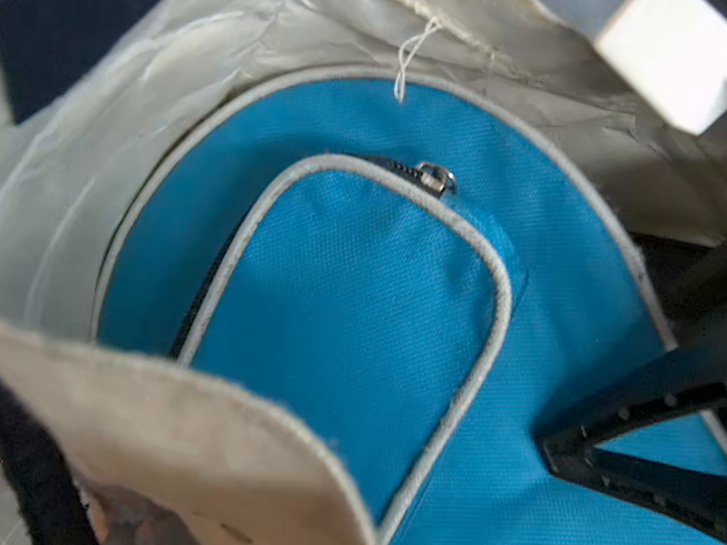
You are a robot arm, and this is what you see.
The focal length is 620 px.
**Question:** How far is the spot at (571,168) from where the picture was taken?
**Answer:** ~20.2 cm

**Question:** How far is the spot at (481,391) from where the picture was taken?
**Answer:** ~18.8 cm

**Question:** How far is the spot at (420,458) from where the picture was taken?
**Answer:** ~18.1 cm

**Question:** How far is the spot at (130,220) from where the picture was taken?
**Answer:** ~19.0 cm

**Question:** How far is the spot at (637,527) from where the picture was taken?
**Answer:** ~18.0 cm

**Question:** How far is the spot at (481,359) from where the picture was taken?
**Answer:** ~19.0 cm

**Question:** The spot at (227,322) — depth?
**Answer:** ~18.5 cm

**Question:** Between the spot at (481,359) and the spot at (637,527), what's the distance?
**Answer:** ~6.3 cm

